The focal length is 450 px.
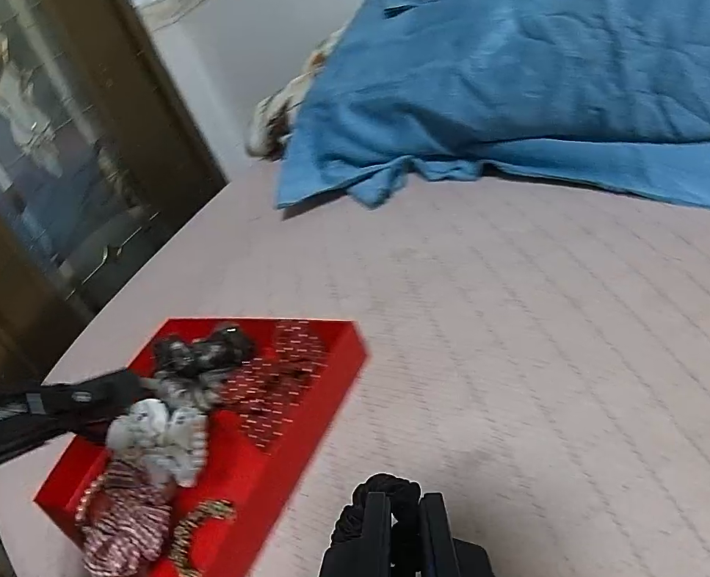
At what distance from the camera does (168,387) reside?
0.344 metres

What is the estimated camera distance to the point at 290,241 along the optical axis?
0.575 meters

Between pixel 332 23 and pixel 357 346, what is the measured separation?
2.885 feet

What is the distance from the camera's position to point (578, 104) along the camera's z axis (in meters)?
0.440

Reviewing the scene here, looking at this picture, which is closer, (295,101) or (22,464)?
(22,464)

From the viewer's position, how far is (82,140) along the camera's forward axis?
971 millimetres

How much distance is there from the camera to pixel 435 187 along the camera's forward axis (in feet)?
1.848

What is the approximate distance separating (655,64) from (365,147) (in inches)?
15.68

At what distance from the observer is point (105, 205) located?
104.8cm

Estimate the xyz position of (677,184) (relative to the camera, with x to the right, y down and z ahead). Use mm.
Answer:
(331, -131, 382)

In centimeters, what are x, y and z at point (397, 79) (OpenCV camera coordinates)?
(5.1, -29.2, 57.5)

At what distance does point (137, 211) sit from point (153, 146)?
0.189 metres

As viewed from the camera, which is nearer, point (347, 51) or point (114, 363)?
point (114, 363)

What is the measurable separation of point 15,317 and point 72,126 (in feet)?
1.598

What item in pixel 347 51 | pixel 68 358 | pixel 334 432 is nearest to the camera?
pixel 334 432

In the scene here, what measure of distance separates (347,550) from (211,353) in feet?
0.921

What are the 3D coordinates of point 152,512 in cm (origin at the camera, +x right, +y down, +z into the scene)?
(-13.4, 13.5, 24.1)

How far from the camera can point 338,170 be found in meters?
0.655

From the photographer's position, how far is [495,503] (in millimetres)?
212

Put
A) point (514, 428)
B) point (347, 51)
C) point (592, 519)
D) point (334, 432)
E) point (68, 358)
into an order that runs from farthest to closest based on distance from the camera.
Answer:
point (347, 51) > point (68, 358) > point (334, 432) > point (514, 428) > point (592, 519)

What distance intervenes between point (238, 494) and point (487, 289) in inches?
9.78

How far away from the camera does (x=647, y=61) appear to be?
365mm
